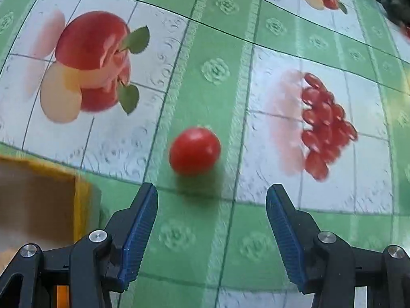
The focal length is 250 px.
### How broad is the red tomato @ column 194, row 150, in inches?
about 1.2 inches

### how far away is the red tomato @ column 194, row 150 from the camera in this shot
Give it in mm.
about 143 millimeters

